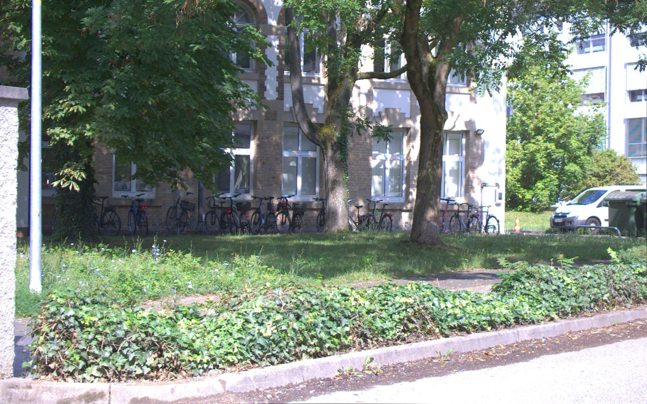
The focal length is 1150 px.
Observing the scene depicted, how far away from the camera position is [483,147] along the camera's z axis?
3643 cm

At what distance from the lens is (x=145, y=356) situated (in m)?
7.43

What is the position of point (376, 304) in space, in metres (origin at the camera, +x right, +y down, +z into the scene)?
(0.45, 0.87, 9.46)

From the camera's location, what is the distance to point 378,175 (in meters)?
34.9

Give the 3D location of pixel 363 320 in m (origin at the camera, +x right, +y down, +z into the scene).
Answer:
(0.32, 0.94, 8.90)

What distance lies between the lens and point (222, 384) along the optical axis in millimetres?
7398

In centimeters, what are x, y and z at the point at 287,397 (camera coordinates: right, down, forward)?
(-22, 131, 766)

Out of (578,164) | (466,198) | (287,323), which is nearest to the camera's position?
(287,323)

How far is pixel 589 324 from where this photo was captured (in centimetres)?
1148

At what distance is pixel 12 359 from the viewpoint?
7.32 metres

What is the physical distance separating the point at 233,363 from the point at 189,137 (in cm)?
1125

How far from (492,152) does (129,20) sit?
22.1 m

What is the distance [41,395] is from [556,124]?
45840mm

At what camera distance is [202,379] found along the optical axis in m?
7.37

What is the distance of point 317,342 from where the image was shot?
8479 mm

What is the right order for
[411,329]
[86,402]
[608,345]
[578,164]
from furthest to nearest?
[578,164]
[608,345]
[411,329]
[86,402]

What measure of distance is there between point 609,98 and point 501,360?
46591 millimetres

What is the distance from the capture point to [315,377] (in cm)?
813

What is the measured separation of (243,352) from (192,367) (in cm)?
41

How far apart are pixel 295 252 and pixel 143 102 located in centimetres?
346

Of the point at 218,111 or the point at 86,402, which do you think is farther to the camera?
the point at 218,111

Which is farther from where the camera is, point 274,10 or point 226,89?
point 274,10
